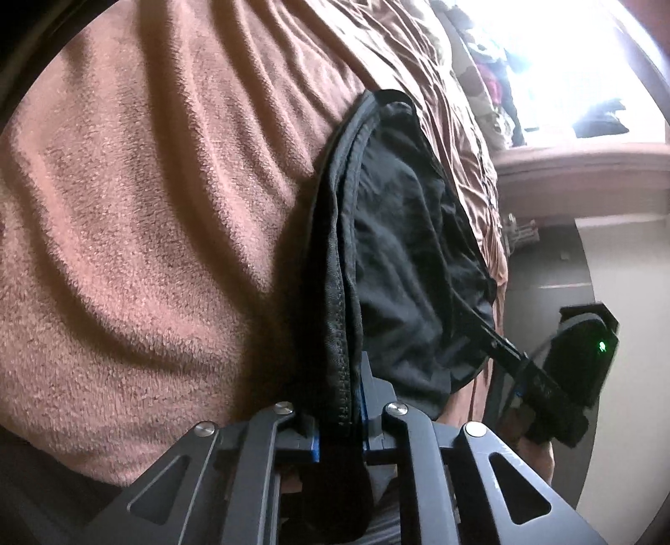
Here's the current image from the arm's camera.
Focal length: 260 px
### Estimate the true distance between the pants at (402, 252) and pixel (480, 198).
roughly 20.3 in

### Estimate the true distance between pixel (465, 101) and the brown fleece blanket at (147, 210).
roughly 58.6 in

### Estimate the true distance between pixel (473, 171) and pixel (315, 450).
roughly 25.1 in

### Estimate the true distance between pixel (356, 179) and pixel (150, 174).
roughly 4.3 in

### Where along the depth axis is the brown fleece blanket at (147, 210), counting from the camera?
roughly 2.5 in

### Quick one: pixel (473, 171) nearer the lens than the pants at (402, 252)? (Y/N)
N

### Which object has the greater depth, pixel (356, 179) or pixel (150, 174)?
pixel (356, 179)

